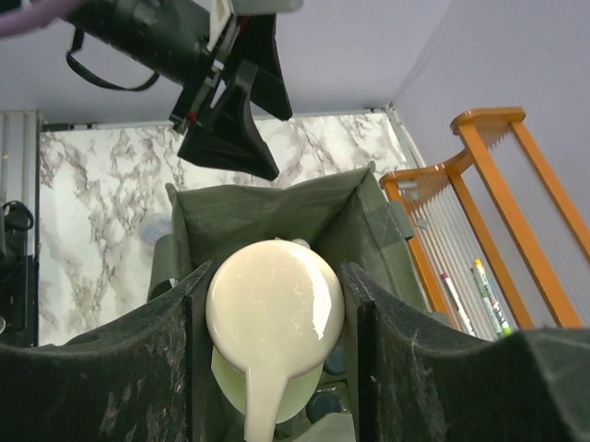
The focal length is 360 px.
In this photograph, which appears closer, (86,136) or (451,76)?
(86,136)

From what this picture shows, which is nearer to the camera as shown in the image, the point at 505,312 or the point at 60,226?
the point at 505,312

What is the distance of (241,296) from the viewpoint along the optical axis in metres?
0.114

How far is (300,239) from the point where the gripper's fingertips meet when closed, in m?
0.321

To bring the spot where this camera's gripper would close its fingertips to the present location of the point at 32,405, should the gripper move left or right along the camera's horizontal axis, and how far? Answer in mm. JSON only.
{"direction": "left", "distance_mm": 27}

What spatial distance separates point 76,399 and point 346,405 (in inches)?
15.84

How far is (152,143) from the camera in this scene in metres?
0.675

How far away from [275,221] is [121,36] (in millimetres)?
247

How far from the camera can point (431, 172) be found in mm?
568

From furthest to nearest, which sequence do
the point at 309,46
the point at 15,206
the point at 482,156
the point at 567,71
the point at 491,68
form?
the point at 309,46, the point at 491,68, the point at 15,206, the point at 567,71, the point at 482,156

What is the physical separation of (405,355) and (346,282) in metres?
0.057

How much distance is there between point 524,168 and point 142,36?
0.462 metres

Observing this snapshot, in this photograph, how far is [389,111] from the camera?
0.874 metres

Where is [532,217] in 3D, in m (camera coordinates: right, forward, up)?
(0.292, 0.445, 0.006)

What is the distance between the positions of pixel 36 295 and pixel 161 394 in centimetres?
57.1

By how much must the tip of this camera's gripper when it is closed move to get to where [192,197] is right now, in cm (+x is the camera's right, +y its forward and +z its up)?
(-8.8, 18.0, 4.1)

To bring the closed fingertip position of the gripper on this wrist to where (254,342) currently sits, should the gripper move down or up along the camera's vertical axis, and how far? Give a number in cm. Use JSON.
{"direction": "down", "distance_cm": 1.9}

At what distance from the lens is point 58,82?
60.8 cm

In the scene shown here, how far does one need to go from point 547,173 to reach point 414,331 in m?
0.481

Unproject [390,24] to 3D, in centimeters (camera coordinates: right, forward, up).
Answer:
(17.7, 68.0, 37.5)

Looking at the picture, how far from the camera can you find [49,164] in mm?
613

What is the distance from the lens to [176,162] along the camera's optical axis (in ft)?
2.196

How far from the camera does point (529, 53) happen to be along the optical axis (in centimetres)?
54.5

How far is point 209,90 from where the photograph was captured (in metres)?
0.256

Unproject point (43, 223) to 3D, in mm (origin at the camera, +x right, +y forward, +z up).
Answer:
(-401, 569, -1)

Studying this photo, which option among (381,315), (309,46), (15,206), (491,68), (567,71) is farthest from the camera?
(309,46)
